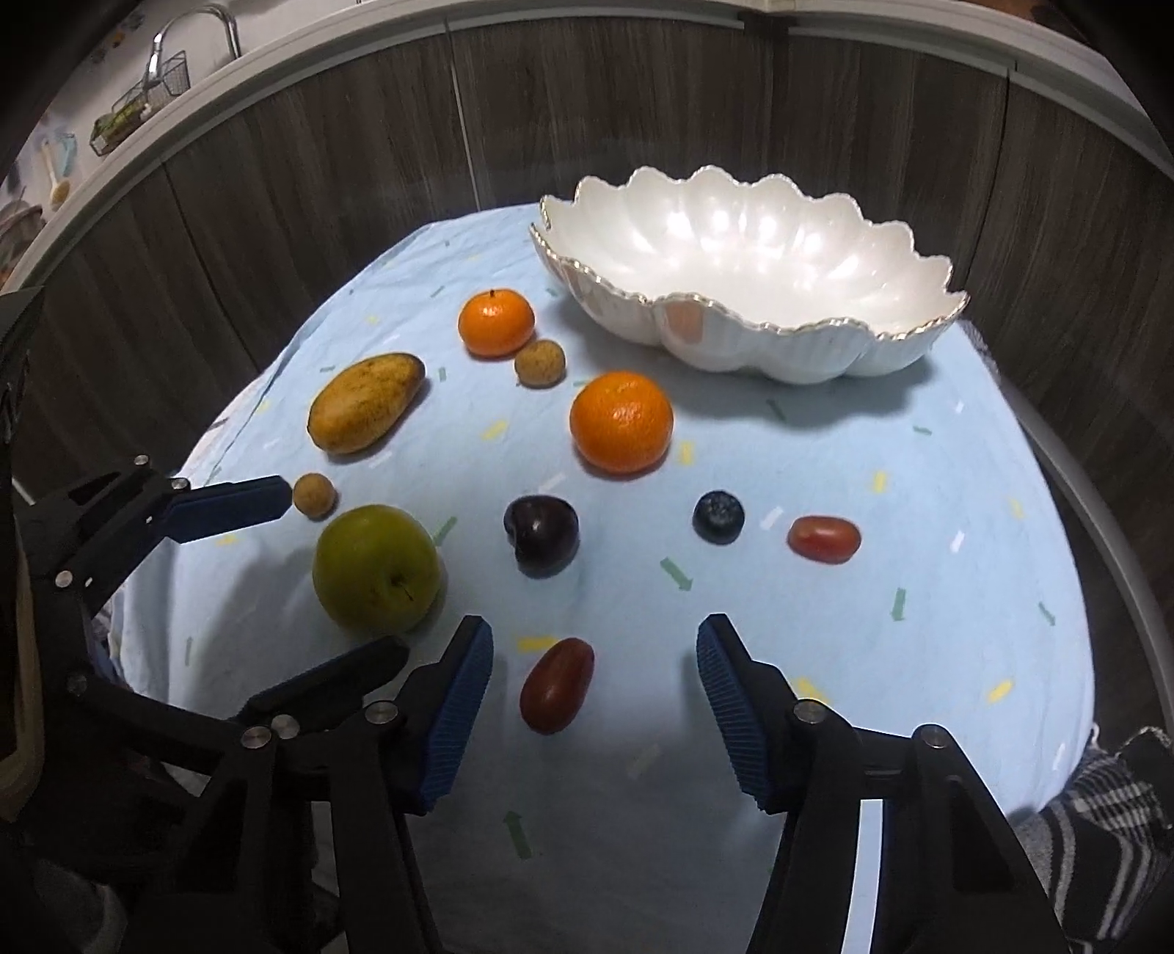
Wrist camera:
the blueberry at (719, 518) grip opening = 2.0 centimeters.
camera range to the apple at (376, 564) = 13.3 centimeters.
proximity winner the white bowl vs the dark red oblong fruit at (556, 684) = The dark red oblong fruit.
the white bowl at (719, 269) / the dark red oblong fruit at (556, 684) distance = 31.8 centimeters.
